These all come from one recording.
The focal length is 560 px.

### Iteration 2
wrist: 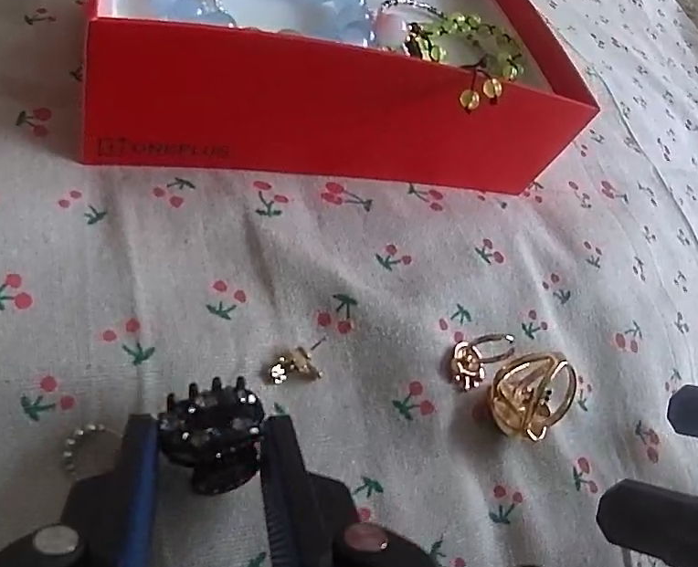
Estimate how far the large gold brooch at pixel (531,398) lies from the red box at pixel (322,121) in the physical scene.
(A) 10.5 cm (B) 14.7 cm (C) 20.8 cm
(A)
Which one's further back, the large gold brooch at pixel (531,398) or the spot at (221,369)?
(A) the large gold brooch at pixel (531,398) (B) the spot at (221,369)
(A)
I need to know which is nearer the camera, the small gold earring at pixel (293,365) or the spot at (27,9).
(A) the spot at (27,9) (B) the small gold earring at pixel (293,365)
(B)

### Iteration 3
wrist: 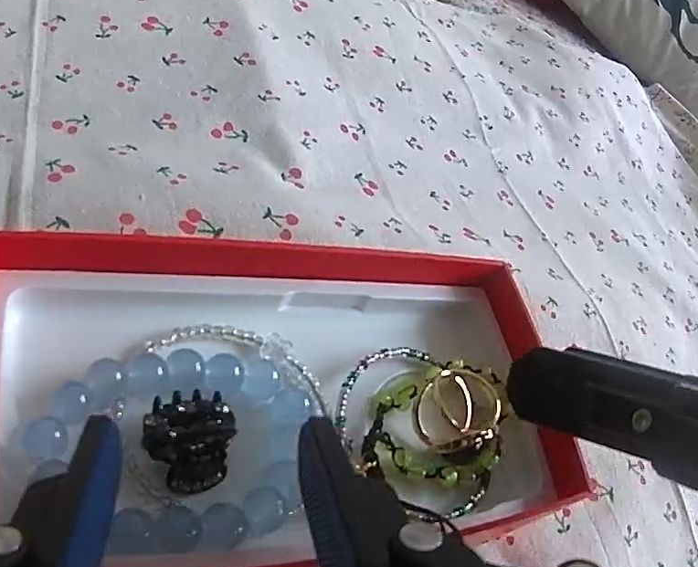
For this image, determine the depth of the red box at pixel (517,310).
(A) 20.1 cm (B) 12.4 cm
(A)
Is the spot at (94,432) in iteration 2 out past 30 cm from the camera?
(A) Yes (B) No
(B)
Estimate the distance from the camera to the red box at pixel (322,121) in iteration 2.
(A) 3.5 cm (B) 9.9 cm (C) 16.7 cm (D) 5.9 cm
(C)
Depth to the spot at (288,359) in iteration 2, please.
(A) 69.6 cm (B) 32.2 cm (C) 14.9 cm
(C)
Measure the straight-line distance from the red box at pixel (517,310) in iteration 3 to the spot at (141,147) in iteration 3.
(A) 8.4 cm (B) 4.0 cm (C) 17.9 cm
(C)
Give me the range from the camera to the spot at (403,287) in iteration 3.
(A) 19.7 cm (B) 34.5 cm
(A)
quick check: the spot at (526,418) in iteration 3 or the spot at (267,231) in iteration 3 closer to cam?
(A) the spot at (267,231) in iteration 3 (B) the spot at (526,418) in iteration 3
(B)
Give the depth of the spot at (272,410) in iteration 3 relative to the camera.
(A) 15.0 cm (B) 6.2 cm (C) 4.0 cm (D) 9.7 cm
(A)
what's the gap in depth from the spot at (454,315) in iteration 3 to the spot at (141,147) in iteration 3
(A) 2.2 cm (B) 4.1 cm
(B)
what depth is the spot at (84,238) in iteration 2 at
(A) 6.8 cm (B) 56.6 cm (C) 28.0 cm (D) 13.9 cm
(D)
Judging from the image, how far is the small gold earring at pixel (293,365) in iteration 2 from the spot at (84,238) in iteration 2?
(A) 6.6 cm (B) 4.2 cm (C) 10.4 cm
(A)
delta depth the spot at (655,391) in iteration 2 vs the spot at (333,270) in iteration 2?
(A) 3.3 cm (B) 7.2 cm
(A)
